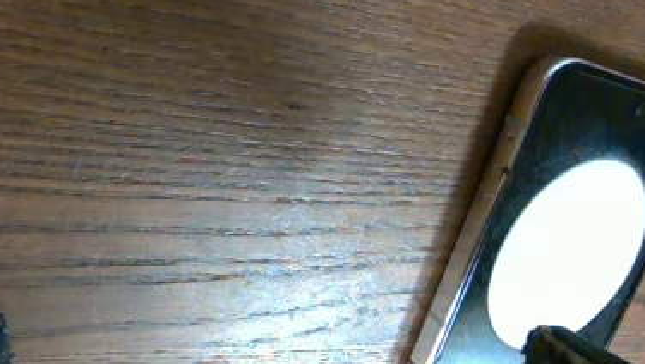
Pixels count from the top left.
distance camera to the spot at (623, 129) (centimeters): 14.1
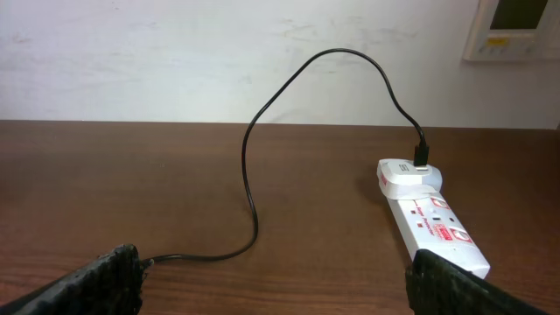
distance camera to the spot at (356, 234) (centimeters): 33.7
